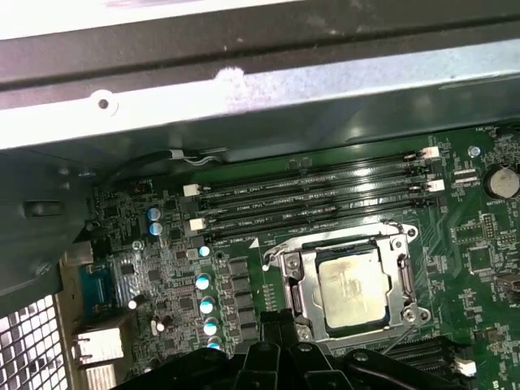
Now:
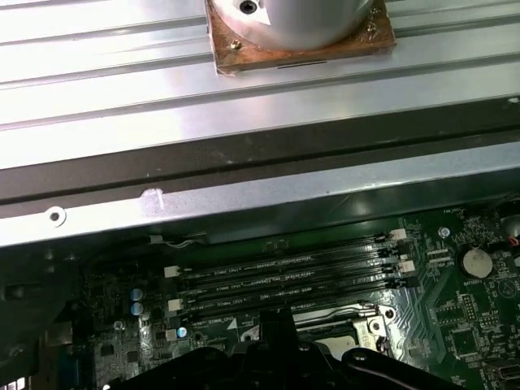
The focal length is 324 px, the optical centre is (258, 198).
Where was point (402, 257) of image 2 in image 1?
[429, 176]
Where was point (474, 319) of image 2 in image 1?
[492, 237]
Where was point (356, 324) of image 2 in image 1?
[378, 242]
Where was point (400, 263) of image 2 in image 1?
[428, 182]
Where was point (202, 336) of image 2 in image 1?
[224, 255]
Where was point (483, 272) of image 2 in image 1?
[509, 192]
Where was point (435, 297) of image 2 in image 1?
[457, 217]
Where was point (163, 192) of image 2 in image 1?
[245, 73]
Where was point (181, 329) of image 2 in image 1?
[203, 248]
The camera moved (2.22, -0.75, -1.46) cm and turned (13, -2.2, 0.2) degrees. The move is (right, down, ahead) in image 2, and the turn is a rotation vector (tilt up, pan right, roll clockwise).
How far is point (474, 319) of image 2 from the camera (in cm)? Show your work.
Match in image 1: (492, 237)
Lens distortion: small
Corrected for the turn = (492, 237) rotated by (-13, 2.2, -0.2) degrees = (526, 317)
Shift in x = 526 - 474 = 52 px
Pixels from centre = 526 - 258 = 268 px
Depth = (focal length * move right - pixels from centre * move ahead) / shift = (324 * 2.22 - 268 * (-1.46)) / 52 = (719.28 - (-391.28)) / 52 = 1110.56 / 52 = 21.4 cm
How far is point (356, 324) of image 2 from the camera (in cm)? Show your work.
Match in image 1: (378, 242)
Lens distortion: small
Corrected for the turn = (378, 242) rotated by (-13, 2.2, -0.2) degrees = (400, 322)
Shift in x = 400 - 356 = 44 px
Pixels from centre = 400 - 258 = 142 px
Depth = (focal length * move right - pixels from centre * move ahead) / shift = (324 * 2.22 - 142 * (-1.46)) / 44 = (719.28 - (-207.32)) / 44 = 926.6 / 44 = 21.1 cm
